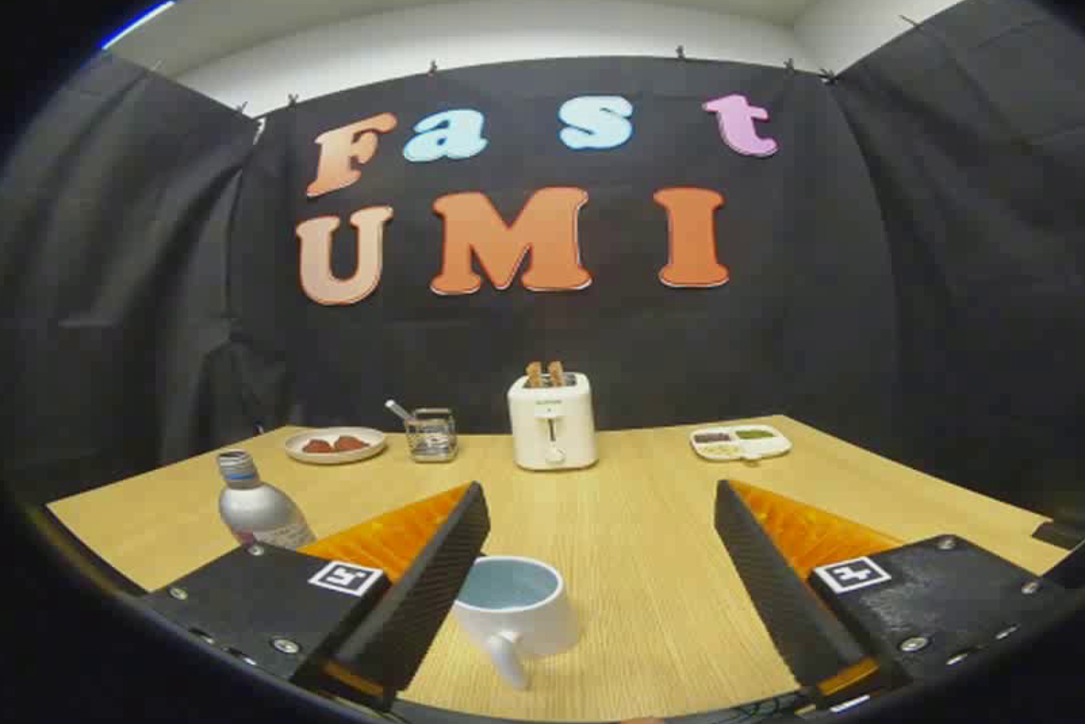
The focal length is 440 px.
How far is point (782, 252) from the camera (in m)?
0.895
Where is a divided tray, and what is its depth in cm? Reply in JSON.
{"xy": [740, 441], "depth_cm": 66.6}
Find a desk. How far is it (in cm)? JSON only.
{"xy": [645, 562], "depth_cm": 35.4}
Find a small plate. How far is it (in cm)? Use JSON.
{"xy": [334, 445], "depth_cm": 73.3}
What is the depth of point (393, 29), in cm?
101.9
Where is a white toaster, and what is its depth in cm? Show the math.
Position in the image: (552, 421)
Edges: (512, 425), (592, 418)
Apparent size = √((592 - 512)² + (425 - 418)²) = 80 px
Actual size ≈ 11.7 cm
Distance = focal length · actual size / apparent size = 440 · 11.7 / 80 = 64.3 cm
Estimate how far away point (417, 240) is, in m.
0.905
